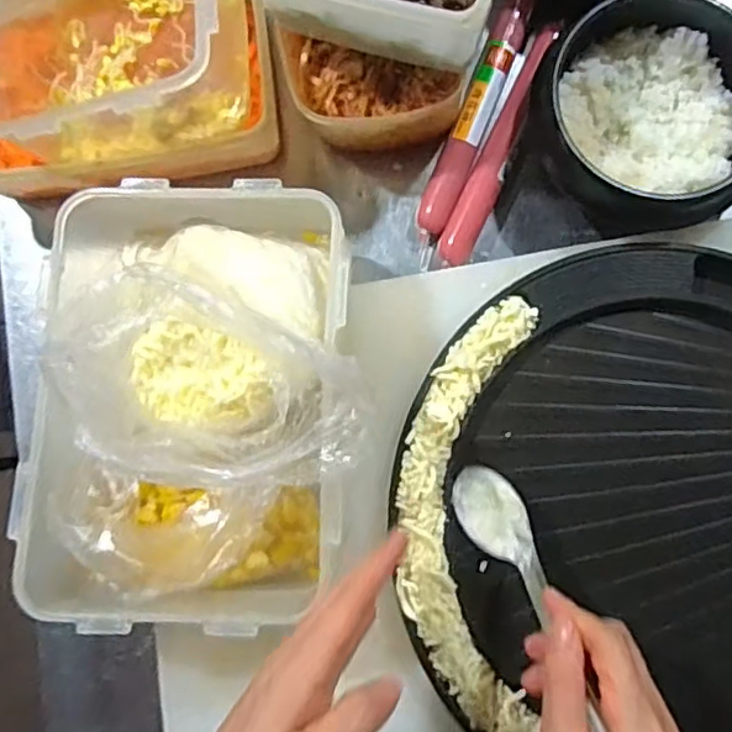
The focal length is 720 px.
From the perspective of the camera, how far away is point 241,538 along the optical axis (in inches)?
16.74

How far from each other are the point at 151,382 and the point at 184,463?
0.09m

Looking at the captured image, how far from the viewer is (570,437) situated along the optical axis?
0.47 meters

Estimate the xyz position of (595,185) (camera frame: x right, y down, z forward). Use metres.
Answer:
(0.154, -0.122, 0.451)

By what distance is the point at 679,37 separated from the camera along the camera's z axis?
44.5cm

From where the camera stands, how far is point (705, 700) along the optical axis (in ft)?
1.43

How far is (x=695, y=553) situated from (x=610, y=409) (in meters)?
0.10

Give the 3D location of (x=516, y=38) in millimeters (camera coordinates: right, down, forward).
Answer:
(112, -243, 491)

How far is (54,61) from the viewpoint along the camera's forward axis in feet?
1.61

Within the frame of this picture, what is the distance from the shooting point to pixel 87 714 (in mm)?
520

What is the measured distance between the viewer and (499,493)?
1.457 ft

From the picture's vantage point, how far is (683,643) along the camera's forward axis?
0.45m

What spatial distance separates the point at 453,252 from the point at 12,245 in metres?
0.32

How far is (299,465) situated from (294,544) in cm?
9.3

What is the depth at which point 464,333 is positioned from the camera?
0.46m

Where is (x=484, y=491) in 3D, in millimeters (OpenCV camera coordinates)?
(76, 73, 449)

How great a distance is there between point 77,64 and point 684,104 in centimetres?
42.3

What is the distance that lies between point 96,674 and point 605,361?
388mm
